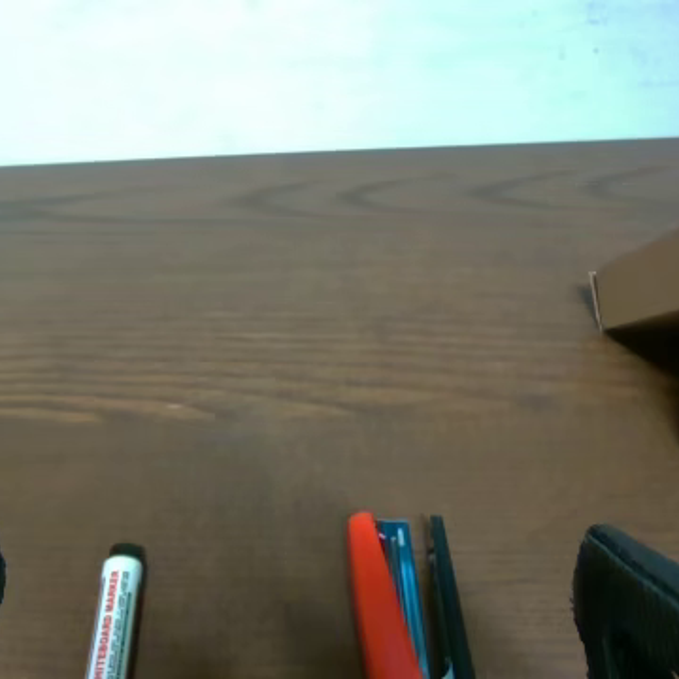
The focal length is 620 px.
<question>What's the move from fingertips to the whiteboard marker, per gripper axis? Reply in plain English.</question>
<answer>Getting the fingertips onto the whiteboard marker requires moving 62 mm left, 125 mm down and 86 mm forward.</answer>
